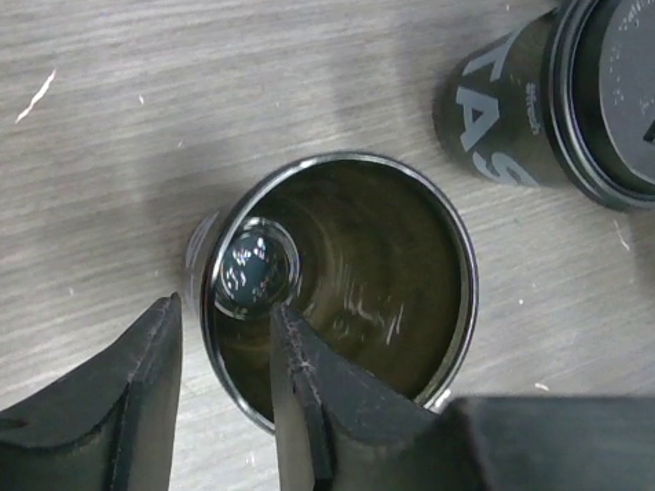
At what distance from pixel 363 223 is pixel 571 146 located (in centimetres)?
7.5

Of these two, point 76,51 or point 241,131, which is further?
point 241,131

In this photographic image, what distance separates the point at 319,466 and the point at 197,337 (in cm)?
20.4

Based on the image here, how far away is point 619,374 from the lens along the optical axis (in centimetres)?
37.3

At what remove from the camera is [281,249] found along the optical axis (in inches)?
9.93

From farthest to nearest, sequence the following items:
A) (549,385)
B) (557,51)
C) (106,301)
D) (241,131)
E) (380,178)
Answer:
1. (549,385)
2. (241,131)
3. (106,301)
4. (557,51)
5. (380,178)

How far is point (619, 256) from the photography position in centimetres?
36.6

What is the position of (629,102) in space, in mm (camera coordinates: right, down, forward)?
(100, -48, 217)

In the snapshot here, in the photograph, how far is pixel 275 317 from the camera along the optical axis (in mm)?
134

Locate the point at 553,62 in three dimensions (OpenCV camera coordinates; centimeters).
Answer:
(7.6, -6.2, 21.6)

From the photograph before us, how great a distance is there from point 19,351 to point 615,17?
0.248 metres

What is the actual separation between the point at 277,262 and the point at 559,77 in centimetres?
12.4

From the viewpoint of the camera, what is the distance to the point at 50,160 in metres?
0.226

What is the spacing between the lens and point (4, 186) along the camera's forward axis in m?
0.219

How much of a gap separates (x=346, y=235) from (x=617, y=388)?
23.0cm

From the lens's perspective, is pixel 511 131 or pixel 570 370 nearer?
pixel 511 131

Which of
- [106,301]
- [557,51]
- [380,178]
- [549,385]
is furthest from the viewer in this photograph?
[549,385]

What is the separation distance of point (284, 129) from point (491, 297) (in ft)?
0.472

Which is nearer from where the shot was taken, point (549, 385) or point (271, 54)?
point (271, 54)

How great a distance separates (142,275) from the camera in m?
0.246

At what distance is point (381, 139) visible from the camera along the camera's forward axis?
293mm

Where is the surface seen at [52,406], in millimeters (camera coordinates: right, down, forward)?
(-38, 22, 77)

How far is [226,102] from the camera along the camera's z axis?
257mm
